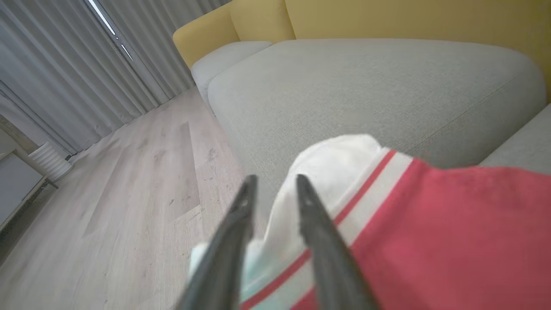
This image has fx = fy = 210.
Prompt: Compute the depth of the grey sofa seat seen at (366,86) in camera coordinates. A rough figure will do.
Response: It's about 40 cm away.

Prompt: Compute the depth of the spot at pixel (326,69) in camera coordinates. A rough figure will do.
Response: It's about 54 cm away.

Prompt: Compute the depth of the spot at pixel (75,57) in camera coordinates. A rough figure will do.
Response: It's about 235 cm away.

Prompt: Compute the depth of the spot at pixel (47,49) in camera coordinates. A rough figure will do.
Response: It's about 222 cm away.

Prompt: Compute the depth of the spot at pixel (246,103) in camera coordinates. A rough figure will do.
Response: It's about 61 cm away.

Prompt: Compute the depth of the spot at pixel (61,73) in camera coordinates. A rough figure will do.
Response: It's about 236 cm away.

